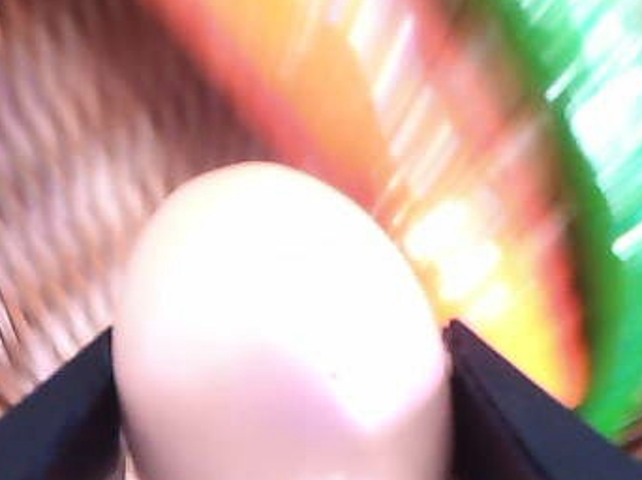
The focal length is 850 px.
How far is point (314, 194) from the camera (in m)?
0.104
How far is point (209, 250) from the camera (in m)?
0.095
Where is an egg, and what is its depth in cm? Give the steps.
Location: (282, 370)
Edge pixels: (117, 376), (447, 376)
Span in the image = 447 - 117 = 330 px
Actual span ≈ 3.6 cm
Depth = focal length · actual span / span in the image = 850 · 3.6 / 330 = 9.3 cm
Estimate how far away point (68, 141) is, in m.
0.175
